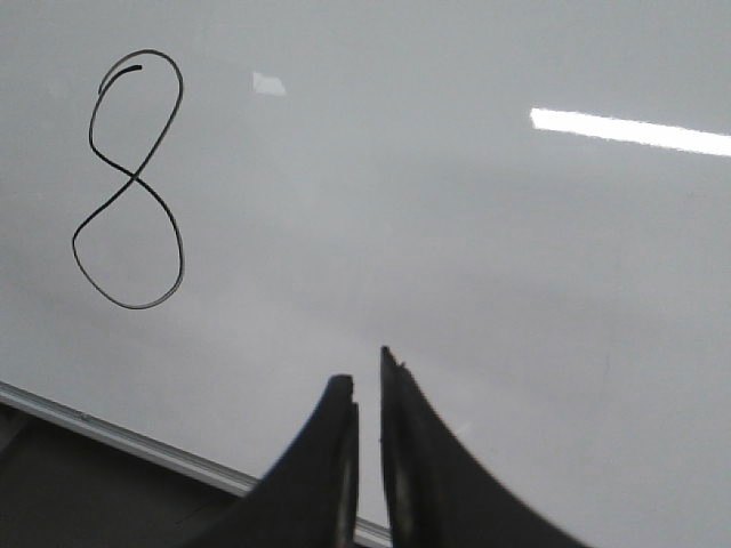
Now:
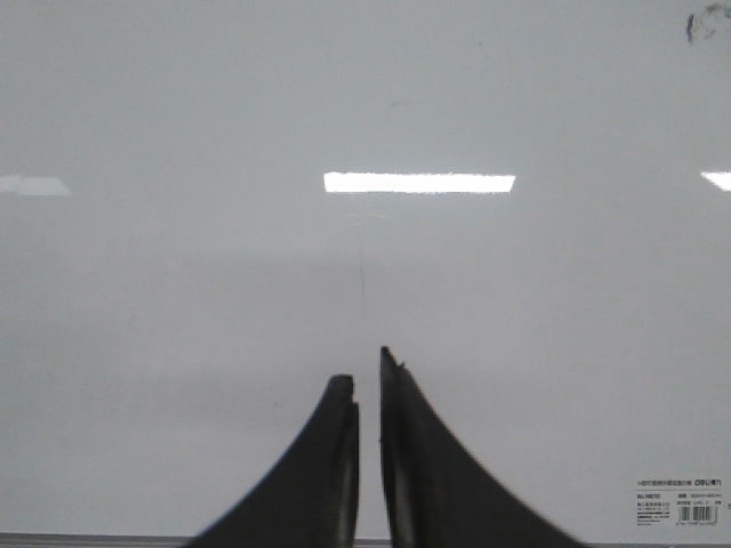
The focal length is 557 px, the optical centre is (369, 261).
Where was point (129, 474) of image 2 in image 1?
hidden
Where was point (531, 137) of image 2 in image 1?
out of view
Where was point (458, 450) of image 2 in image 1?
on the gripper
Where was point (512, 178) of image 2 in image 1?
out of view
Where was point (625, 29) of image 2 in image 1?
out of view
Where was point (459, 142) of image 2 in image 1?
out of view
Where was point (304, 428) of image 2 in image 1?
on the gripper
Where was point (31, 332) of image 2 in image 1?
[296, 328]
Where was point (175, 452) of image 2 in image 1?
hidden
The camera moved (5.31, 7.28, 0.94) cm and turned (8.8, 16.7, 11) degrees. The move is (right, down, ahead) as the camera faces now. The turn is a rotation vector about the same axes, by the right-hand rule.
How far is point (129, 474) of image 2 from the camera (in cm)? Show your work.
Same point in image 1: hidden, so can't triangulate
Estimated depth: about 30.7 cm
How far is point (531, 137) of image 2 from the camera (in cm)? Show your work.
Same point in image 1: out of view, so can't triangulate
Estimated depth: about 29.2 cm
